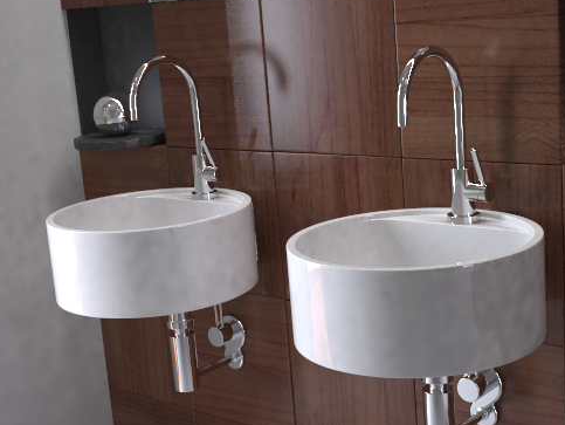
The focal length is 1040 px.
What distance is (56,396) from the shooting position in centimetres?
254

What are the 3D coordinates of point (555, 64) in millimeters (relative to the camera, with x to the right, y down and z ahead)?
(443, -240, 1696)

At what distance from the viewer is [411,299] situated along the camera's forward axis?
1.50 meters

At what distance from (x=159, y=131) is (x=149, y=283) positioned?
1.96ft

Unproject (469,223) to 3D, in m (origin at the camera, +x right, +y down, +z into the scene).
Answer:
(0.32, 0.02, 1.79)

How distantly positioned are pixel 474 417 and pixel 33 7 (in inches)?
53.5

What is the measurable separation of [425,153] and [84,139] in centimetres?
88

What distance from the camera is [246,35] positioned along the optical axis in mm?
2111

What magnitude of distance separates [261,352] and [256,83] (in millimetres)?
591

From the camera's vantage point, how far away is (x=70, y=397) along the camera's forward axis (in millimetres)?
2574

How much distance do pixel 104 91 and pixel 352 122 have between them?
0.85 m

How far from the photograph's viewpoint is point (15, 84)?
93.9 inches

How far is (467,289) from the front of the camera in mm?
1504

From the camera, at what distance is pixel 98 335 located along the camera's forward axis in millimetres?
2630

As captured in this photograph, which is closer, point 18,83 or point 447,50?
point 447,50

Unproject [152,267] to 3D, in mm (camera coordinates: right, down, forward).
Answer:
(-240, 102, 1913)

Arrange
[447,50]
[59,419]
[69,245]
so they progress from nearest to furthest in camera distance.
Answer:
[447,50] → [69,245] → [59,419]

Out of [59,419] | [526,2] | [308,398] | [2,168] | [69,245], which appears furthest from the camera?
[59,419]

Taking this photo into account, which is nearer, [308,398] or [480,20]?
[480,20]

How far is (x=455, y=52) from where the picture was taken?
181 centimetres

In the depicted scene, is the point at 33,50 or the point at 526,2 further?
the point at 33,50

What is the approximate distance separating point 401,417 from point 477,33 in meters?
0.77

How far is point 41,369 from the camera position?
2.50 m
